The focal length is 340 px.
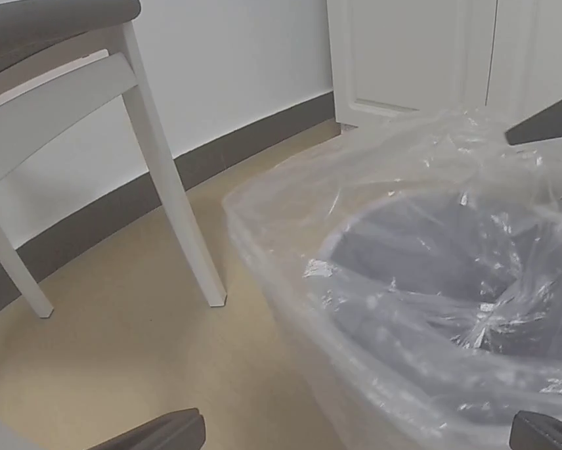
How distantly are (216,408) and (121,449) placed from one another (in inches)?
15.03

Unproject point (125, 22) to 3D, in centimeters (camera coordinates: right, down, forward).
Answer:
(-15.8, -19.7, 30.2)

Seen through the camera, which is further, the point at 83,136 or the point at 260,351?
the point at 83,136

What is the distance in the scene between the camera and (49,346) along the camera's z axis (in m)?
0.540

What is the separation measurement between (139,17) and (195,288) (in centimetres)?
57.8

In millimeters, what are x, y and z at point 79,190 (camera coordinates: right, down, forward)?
(-447, -80, 718)

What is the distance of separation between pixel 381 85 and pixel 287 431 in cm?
71.2

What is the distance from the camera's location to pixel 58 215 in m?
0.700

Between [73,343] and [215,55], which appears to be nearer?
[73,343]

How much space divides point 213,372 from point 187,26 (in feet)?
2.397

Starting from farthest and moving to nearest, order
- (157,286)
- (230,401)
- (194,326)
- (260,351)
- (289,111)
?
1. (289,111)
2. (157,286)
3. (194,326)
4. (260,351)
5. (230,401)

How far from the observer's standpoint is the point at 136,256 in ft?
2.308

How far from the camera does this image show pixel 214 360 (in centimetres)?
46.5

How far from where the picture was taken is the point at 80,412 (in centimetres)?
42.5

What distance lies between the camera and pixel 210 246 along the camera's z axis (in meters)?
0.687

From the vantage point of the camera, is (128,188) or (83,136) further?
(128,188)

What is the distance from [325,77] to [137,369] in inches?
39.11

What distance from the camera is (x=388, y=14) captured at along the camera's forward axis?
24.51 inches

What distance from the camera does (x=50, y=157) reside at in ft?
2.141

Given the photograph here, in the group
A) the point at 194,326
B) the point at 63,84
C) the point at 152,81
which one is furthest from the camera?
the point at 152,81

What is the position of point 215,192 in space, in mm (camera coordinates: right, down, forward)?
(-168, -84, 873)

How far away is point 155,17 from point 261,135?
0.434 meters

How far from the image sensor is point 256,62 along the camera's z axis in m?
0.897
